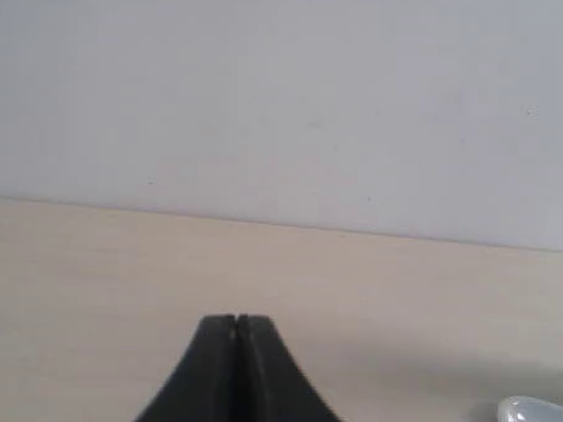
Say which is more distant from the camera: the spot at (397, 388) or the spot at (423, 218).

In terms of distance to the camera, between the spot at (397, 388) and the spot at (423, 218) the larger belongs to the spot at (423, 218).

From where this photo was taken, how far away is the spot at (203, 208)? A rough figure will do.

The camera sees the spot at (203, 208) at a depth of 708 millimeters.

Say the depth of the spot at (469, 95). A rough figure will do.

The camera sees the spot at (469, 95) at a depth of 677 millimeters.

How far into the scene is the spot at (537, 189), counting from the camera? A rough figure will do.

The distance from the camera to the spot at (537, 189) is 746 millimeters.

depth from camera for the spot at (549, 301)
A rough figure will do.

The picture puts the spot at (549, 301) at a depth of 652 millimeters.

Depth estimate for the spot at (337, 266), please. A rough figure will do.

Seen from the camera, the spot at (337, 266) lies at a depth of 652 millimeters.

